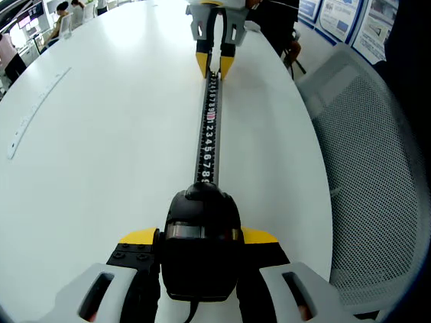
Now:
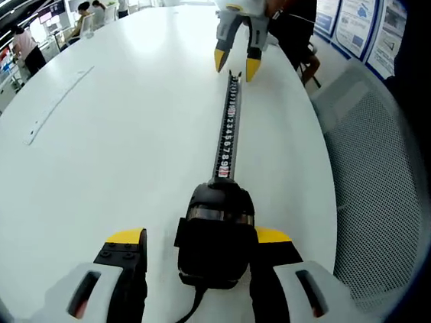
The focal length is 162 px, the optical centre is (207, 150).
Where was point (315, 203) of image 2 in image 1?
[306, 195]
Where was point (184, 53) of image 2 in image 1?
[163, 46]
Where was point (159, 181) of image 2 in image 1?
[142, 184]
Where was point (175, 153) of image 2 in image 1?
[156, 154]
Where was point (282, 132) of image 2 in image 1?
[267, 122]
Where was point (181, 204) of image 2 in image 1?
[166, 206]
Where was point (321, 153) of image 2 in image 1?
[309, 142]
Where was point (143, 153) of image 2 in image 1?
[124, 156]
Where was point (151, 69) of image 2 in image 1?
[129, 65]
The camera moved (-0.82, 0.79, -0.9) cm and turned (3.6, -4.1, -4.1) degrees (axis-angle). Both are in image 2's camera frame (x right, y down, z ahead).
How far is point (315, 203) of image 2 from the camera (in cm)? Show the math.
Match in image 1: (306, 195)
Lens distortion: too large to triangulate
Depth ≈ 17.2 cm
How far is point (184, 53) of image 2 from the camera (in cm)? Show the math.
Match in image 1: (163, 46)
Lens distortion: too large to triangulate
Depth ≈ 37.3 cm
